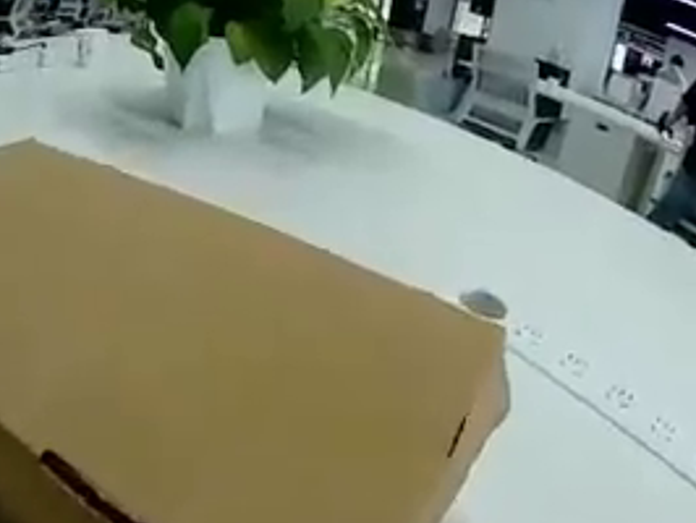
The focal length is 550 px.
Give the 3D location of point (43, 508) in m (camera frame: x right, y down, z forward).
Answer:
(-0.081, 0.067, 0.122)

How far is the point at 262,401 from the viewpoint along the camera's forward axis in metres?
0.142

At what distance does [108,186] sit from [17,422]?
0.505ft

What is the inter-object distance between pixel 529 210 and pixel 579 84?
199.58 inches

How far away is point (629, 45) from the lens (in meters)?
5.516

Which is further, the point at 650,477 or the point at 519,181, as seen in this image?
the point at 519,181

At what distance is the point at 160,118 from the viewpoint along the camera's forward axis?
28.18 inches

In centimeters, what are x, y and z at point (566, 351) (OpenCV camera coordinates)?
(16.8, 6.4, 39.3)

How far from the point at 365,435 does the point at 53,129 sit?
65.3 centimetres

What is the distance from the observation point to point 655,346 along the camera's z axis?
441 mm

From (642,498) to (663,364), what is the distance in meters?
0.182

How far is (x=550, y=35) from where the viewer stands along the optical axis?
4.903 metres

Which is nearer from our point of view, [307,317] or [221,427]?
[221,427]

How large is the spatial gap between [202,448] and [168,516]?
0.022 m

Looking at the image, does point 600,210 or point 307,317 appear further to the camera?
point 600,210

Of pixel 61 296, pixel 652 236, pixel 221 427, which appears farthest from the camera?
pixel 652 236

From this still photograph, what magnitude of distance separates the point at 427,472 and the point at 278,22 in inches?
22.71

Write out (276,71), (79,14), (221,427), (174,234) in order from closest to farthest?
(221,427)
(174,234)
(276,71)
(79,14)

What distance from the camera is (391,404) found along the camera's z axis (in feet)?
0.500

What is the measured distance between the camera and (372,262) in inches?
17.60

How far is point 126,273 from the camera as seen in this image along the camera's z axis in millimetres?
182

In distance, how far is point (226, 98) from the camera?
2.214 ft

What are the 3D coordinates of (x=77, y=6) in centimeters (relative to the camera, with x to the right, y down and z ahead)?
(-280.3, -291.1, 507.1)
